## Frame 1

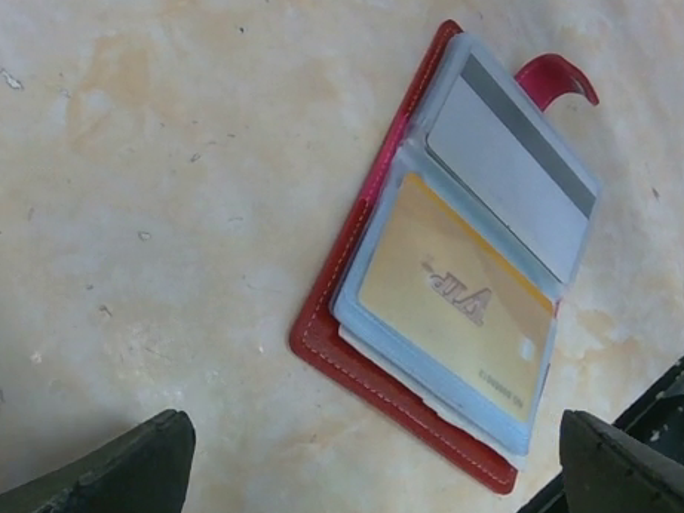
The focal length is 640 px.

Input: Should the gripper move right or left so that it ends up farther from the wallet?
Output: Left.
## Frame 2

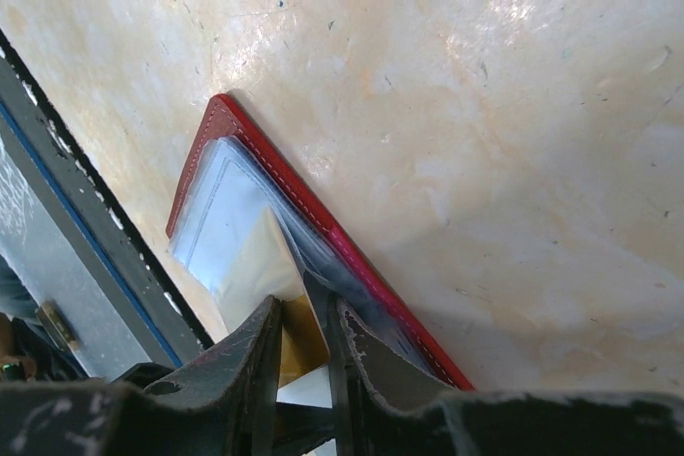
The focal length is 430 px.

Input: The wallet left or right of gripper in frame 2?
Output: Left.
